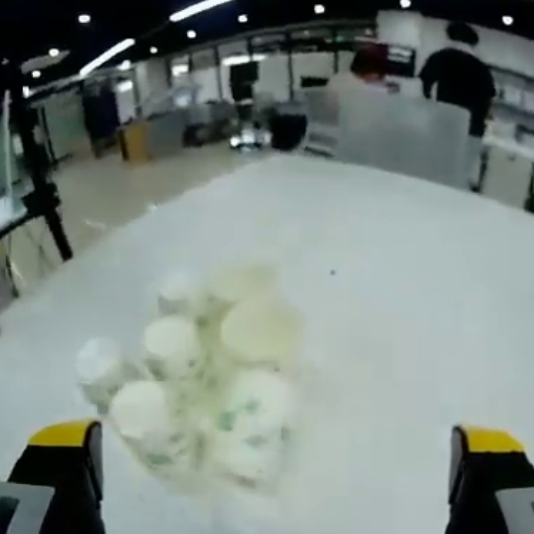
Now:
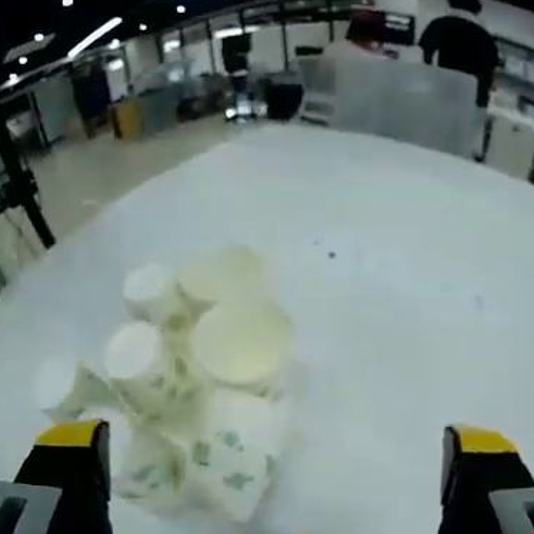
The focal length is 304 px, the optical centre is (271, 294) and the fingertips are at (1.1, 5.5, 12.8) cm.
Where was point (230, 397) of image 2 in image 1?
[250, 380]
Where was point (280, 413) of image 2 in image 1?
[290, 404]
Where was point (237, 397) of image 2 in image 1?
[256, 380]
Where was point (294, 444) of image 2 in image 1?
[301, 430]
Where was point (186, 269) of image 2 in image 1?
[206, 280]
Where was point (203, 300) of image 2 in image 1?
[227, 301]
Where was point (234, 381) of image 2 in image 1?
[255, 364]
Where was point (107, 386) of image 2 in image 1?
[138, 369]
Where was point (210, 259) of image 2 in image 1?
[226, 272]
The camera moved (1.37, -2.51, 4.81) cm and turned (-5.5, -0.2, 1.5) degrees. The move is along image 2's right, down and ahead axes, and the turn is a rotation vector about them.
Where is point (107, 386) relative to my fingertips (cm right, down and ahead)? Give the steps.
Same point in image 1: (138, 369)
Lens distortion: too large to triangulate
Estimated depth: about 19.3 cm
Right of the camera: about -12.1 cm
Down from the camera: about 6.8 cm
From the fingertips = (right, down, depth) - fingertips = (-12.1, 6.8, 19.3) - (1.1, 5.5, 12.8) = (-13.2, 1.3, 6.5) cm
Between the fingers? no
